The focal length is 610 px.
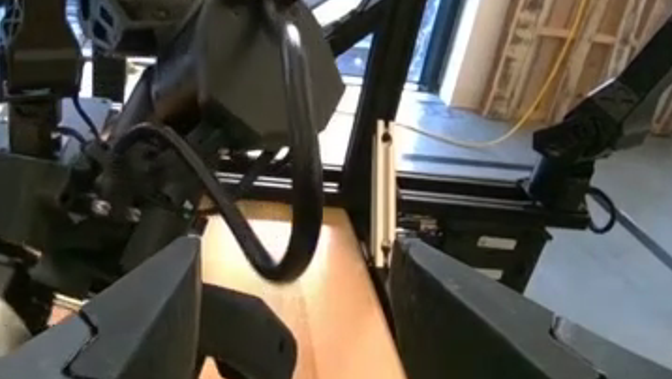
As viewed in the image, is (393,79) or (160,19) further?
(393,79)

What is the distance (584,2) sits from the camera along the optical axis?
3609 millimetres

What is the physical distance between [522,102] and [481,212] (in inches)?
128.82

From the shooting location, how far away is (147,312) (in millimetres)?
73

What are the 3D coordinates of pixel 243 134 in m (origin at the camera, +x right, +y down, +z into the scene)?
(-0.037, -0.022, 0.238)

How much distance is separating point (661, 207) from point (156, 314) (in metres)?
3.523

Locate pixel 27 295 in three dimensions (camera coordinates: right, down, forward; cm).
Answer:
(-14.1, 4.9, 26.1)

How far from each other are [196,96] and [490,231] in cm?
56.8

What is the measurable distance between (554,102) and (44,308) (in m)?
3.916

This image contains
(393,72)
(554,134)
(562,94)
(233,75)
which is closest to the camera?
(233,75)

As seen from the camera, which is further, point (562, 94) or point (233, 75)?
point (562, 94)

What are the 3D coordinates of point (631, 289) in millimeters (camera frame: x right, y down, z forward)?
(1085, 370, 2486)

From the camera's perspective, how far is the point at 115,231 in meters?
0.254

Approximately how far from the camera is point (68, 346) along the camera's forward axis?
0.064 m

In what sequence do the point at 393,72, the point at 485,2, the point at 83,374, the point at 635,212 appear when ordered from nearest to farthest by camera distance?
1. the point at 83,374
2. the point at 393,72
3. the point at 635,212
4. the point at 485,2

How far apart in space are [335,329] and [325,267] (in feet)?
0.289

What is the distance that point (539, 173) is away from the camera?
2.540 feet

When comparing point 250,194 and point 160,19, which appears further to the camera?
point 250,194

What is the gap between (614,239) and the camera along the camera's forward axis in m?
2.821

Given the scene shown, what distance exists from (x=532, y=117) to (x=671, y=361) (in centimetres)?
200.5

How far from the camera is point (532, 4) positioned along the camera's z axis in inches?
140.20

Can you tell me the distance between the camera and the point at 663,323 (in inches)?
91.57

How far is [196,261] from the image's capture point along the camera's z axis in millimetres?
96
